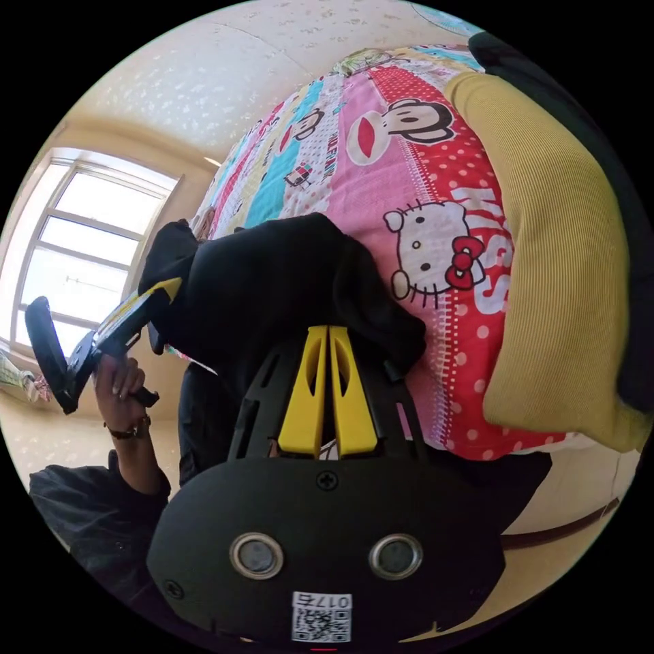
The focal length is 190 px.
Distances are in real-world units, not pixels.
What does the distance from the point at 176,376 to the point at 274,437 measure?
1.79 m

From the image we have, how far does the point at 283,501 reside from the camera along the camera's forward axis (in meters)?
0.04

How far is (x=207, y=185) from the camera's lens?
1.29 meters

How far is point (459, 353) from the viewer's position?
0.355 ft

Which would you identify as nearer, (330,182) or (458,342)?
(458,342)

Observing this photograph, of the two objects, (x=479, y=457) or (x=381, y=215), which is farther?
(x=381, y=215)

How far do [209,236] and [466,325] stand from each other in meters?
0.79

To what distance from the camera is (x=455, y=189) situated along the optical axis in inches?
4.53

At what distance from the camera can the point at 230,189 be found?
55.7 cm

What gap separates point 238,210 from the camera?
0.42m

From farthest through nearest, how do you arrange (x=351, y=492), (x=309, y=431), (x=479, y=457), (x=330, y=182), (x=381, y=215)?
(x=330, y=182)
(x=381, y=215)
(x=479, y=457)
(x=309, y=431)
(x=351, y=492)

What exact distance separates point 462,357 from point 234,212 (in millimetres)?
595

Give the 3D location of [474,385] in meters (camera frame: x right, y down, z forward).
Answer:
(0.092, 0.033, 0.098)

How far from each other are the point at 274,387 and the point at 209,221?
891 millimetres

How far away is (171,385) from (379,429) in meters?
1.84

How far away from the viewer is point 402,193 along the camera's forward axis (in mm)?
147

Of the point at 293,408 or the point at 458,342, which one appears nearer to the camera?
the point at 293,408

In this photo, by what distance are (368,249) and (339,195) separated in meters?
0.11

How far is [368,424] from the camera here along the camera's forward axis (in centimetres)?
6.5

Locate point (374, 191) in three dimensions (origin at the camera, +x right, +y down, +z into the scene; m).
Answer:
(0.048, -0.150, 0.168)

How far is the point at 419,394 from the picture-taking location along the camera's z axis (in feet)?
0.42

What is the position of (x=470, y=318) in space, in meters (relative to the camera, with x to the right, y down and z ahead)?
(0.092, -0.010, 0.105)

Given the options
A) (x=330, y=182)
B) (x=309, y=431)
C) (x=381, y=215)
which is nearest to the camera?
(x=309, y=431)
